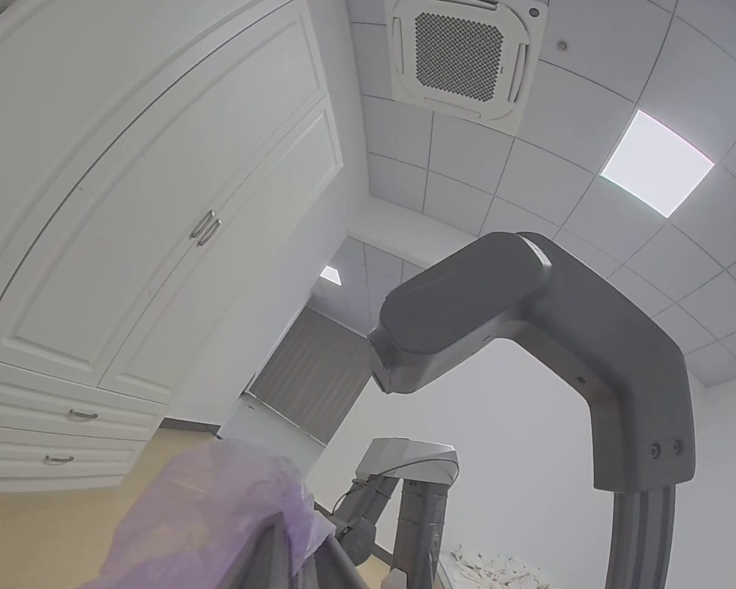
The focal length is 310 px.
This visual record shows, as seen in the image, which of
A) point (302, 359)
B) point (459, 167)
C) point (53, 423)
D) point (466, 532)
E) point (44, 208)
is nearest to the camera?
point (44, 208)

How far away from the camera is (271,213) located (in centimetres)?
116.9

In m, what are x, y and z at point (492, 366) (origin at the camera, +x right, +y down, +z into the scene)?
(1.043, 0.552, 2.552)

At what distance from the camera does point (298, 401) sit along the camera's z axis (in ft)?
16.638

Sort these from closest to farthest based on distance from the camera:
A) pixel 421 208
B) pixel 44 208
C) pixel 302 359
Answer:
pixel 44 208, pixel 421 208, pixel 302 359

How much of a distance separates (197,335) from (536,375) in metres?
2.543

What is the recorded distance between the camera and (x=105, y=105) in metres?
0.474

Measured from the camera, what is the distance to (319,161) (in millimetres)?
1300

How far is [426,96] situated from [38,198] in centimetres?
226.7

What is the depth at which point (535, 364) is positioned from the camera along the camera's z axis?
2.497 meters

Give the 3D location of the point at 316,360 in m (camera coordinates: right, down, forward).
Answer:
(-0.980, 1.264, 5.933)

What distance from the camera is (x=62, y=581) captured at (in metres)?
0.319

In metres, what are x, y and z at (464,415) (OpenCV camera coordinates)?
(0.798, 0.924, 2.408)

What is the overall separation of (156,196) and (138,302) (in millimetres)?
307

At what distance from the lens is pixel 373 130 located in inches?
102.35

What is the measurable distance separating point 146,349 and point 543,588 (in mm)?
2937

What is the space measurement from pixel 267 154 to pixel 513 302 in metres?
1.065

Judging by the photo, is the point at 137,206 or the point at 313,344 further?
the point at 313,344

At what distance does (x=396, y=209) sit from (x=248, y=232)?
2.399 m

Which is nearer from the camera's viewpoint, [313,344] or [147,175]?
[147,175]

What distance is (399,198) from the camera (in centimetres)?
319.7

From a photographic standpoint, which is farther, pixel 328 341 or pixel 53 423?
pixel 328 341

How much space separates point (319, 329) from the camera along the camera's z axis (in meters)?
6.347
